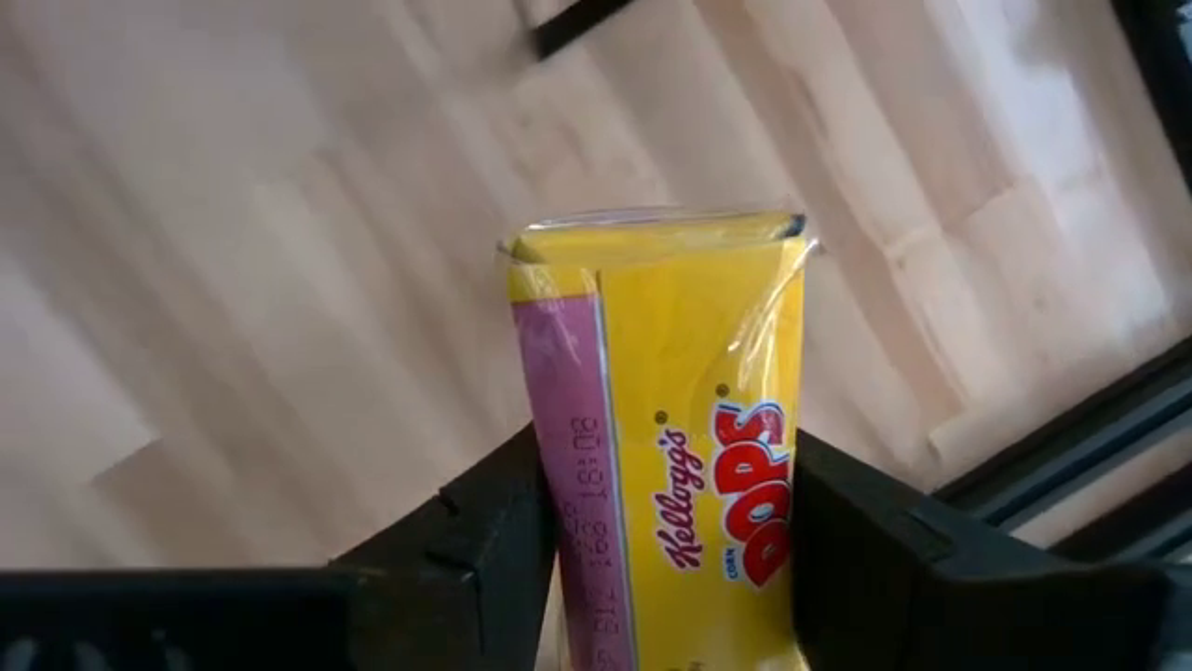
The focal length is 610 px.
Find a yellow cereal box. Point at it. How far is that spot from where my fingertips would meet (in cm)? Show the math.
Where the fingertips would meet: at (666, 439), depth ≈ 10.9 cm
Yellow cereal box: at (656, 295), depth ≈ 7.5 cm
Forward = object depth - fingertip depth = 7.5 - 10.9 = -3.4 cm
Right of the fingertips ≈ -0.5 cm
Down from the fingertips ≈ -2.4 cm
Distance = √(forward² + right² + down²) = √((-3.4)² + (-0.5)² + (-2.4)²) = 4.2 cm
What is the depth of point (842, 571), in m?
0.072
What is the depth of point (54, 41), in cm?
21.2
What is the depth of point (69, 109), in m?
0.216
